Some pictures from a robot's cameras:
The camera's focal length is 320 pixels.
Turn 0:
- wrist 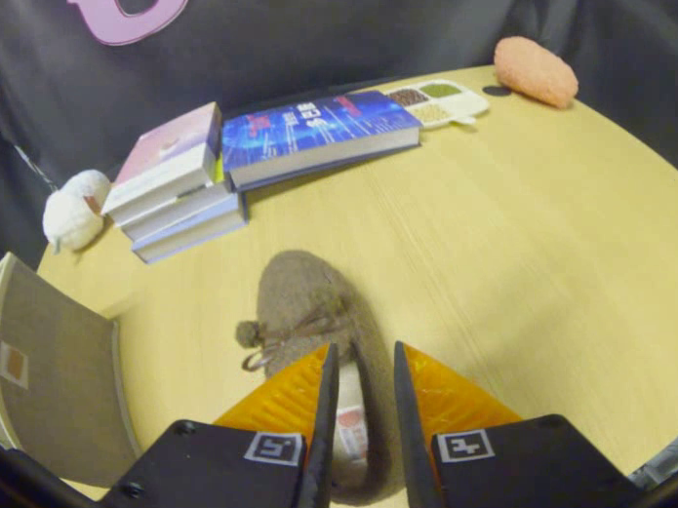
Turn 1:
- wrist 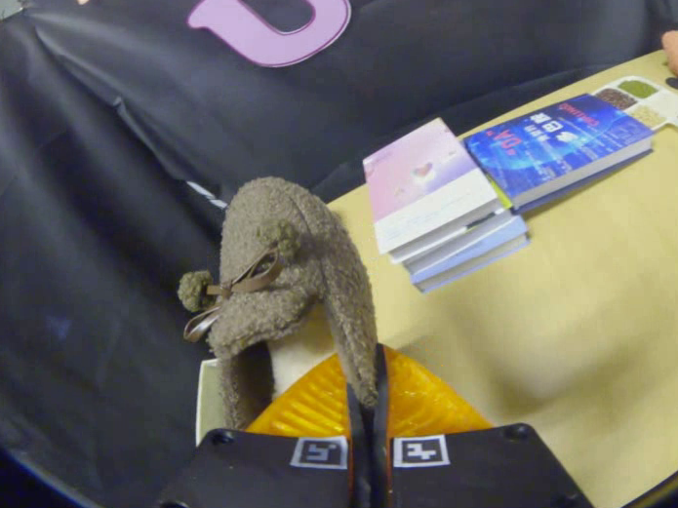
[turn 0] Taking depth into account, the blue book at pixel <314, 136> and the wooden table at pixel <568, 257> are 14.1 inches apart.
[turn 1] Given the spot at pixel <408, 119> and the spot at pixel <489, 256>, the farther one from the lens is the spot at pixel <408, 119>.
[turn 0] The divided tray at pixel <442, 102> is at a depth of 19.1 inches.
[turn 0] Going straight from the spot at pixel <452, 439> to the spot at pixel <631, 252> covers 14.0 inches.
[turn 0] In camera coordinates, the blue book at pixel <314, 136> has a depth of 15.9 inches.
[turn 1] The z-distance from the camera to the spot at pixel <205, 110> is 26.4 inches.
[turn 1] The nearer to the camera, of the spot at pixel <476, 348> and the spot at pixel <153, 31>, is the spot at pixel <476, 348>.
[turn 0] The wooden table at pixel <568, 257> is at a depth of 10.7 inches.
